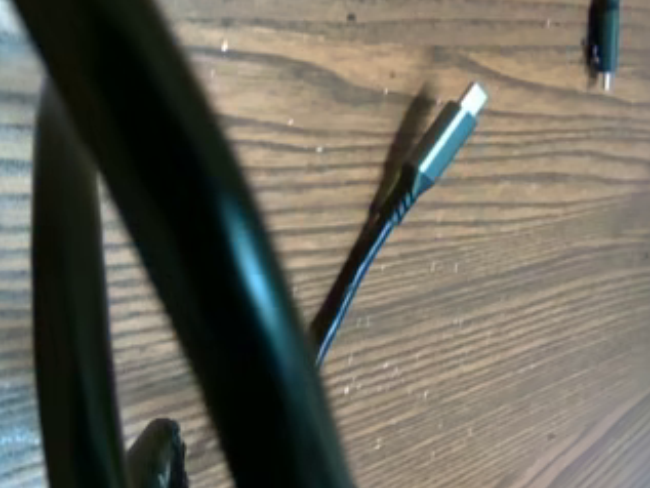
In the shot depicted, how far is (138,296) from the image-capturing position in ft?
0.457

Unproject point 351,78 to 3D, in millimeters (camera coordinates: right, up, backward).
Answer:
(6, 42, -170)

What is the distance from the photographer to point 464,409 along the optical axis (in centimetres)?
24.8

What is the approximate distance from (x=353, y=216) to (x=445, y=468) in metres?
0.116

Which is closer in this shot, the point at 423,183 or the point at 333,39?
the point at 333,39

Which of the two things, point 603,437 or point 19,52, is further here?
point 603,437

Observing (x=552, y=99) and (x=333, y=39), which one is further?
(x=552, y=99)

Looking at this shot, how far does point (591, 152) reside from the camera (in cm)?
27.4

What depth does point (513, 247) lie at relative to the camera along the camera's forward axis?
0.248 meters

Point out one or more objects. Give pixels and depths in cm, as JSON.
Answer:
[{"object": "flat silver plug", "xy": [441, 146], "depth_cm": 19.4}]

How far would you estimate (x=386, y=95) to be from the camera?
18.1 cm

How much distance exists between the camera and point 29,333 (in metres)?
0.123

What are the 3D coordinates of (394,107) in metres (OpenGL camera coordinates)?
(0.018, 0.037, -0.185)

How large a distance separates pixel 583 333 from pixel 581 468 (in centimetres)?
7.7

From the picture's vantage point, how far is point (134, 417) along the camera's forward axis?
14.5 cm

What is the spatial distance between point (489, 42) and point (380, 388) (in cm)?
11.1

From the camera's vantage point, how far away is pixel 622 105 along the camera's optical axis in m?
0.284

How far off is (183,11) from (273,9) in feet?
0.080
